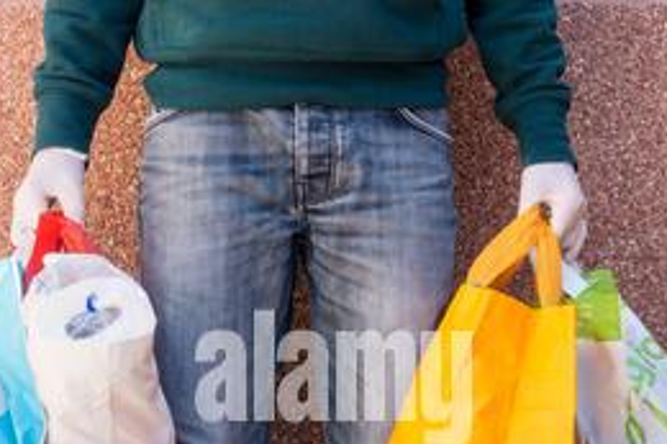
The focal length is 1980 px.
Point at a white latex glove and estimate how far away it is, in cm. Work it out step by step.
Pixel: (44, 191)
Edges: (14, 245), (75, 152)
Size in the image = sqrt((75 - 14)^2 + (245 - 152)^2) = 111 px
Real size: about 12.8 cm
Distance = focal length * real size / size in the image = 1980 * 12.8 / 111 = 228.3 cm
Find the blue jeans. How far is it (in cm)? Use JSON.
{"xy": [232, 275], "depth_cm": 228.1}
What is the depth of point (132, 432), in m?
2.174
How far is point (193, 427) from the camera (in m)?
2.294
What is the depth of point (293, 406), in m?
2.615
